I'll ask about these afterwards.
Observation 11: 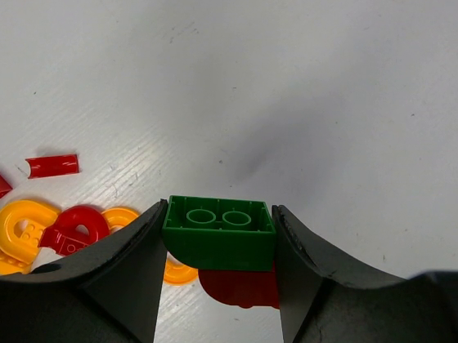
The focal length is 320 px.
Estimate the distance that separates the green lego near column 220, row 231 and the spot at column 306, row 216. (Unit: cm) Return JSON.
{"result_cm": 17.4}

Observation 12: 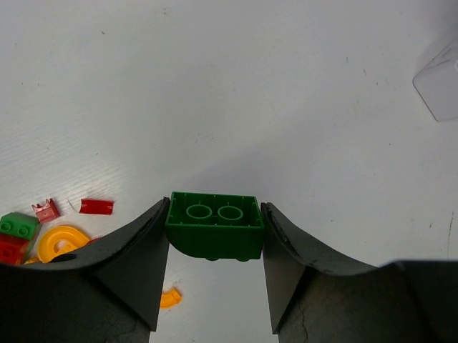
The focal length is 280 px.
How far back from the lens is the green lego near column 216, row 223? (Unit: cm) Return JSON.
{"result_cm": 14.1}

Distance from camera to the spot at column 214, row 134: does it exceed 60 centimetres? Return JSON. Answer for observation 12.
{"result": false}

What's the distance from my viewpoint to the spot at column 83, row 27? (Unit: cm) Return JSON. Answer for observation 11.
{"result_cm": 25.9}

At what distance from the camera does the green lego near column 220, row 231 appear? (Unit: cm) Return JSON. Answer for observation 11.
{"result_cm": 12.9}

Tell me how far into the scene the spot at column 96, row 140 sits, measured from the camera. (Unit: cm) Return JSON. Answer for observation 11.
{"result_cm": 26.5}

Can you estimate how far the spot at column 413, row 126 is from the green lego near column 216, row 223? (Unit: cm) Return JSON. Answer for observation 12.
{"result_cm": 46.1}

